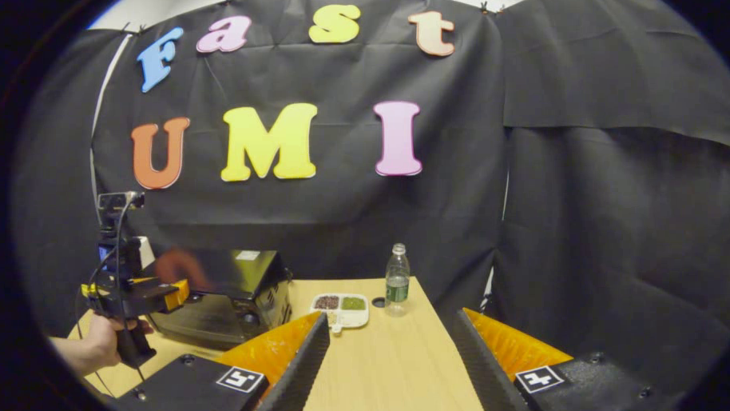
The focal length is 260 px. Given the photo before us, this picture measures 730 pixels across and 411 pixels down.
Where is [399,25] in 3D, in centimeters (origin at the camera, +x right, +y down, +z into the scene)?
(11.5, -85.0, 80.2)

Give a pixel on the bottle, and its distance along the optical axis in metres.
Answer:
(397, 279), 0.579 metres

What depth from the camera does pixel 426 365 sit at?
16.53 inches

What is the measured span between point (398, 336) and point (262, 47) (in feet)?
3.898

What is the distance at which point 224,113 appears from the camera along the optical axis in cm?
78.5

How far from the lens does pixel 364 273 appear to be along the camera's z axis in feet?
3.108

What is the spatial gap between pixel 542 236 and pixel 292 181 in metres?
0.890

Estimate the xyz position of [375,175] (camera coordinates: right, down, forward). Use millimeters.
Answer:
(37, -120, 892)

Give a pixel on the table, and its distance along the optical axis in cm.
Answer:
(388, 395), 34.6 cm

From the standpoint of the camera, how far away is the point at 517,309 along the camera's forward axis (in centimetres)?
76.5

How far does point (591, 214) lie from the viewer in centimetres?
50.3

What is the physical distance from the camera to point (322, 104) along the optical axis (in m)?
0.846

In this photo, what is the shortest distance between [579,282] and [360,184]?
815 mm

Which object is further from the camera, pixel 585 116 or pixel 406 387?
pixel 585 116

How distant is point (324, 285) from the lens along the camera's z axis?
30.12 inches

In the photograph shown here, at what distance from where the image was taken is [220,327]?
416mm

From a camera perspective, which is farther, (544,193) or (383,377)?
(544,193)

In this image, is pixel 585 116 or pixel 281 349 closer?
pixel 281 349

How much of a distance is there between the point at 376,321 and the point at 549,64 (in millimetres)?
1115
